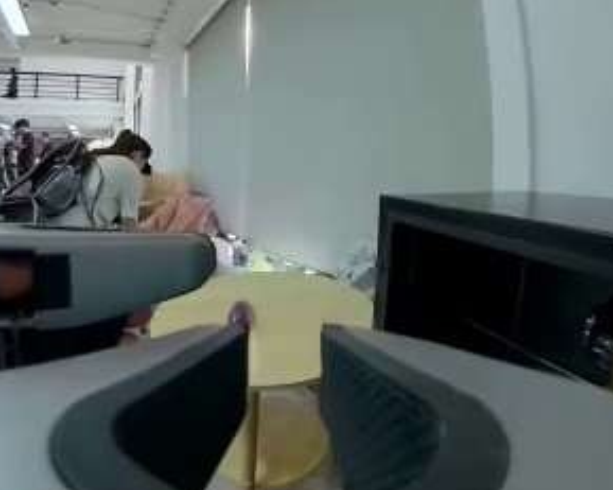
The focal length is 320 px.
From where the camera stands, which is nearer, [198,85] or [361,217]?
[361,217]

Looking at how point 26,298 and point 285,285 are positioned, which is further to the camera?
point 285,285

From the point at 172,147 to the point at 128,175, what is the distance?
2195mm

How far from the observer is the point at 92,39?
9.714ft

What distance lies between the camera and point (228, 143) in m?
2.29

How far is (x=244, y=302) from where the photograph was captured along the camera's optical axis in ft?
2.78

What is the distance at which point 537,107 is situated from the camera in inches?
24.15

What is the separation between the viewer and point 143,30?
3.03 m

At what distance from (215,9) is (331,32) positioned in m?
1.64

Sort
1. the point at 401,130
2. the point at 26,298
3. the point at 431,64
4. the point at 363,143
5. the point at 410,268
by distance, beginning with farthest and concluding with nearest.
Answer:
the point at 363,143 > the point at 401,130 > the point at 431,64 > the point at 410,268 > the point at 26,298

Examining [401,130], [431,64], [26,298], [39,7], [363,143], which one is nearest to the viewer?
[26,298]

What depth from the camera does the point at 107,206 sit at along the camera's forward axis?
1.40 meters

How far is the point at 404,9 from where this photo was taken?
94.6 cm

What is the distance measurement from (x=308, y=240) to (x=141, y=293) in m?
1.53

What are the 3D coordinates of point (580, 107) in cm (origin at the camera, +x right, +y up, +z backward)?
(60.0, 26.5, -53.7)

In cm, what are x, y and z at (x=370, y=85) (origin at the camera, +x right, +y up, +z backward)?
(26.1, 61.9, -115.3)

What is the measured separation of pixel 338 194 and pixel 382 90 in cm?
49.5

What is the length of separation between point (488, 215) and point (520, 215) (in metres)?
0.03

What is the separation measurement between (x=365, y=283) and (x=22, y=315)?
1.13m

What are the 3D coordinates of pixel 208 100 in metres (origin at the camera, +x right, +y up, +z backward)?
(-0.865, 1.255, -2.550)

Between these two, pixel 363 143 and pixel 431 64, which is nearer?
pixel 431 64

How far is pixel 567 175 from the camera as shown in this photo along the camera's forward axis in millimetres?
597

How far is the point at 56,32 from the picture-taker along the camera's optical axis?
8.559 feet
